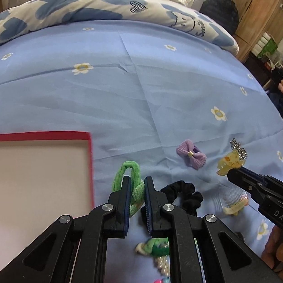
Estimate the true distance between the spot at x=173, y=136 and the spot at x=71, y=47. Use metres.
In the real scene, the spot at x=173, y=136 and the spot at x=71, y=47 are separated by 0.362 m, point to point.
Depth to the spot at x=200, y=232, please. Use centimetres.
In this image, the depth of the spot at x=200, y=232 is roughly 6.3 cm.
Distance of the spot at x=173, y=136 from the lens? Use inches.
The range from the camera to the spot at x=173, y=136 is 8.9 in.
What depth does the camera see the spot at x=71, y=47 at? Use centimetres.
From the lens, the spot at x=71, y=47 is about 29.3 cm away.
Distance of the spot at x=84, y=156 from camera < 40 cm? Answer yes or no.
yes
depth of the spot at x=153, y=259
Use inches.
Along the camera's viewing axis, the spot at x=153, y=259 is 5.0 in out.
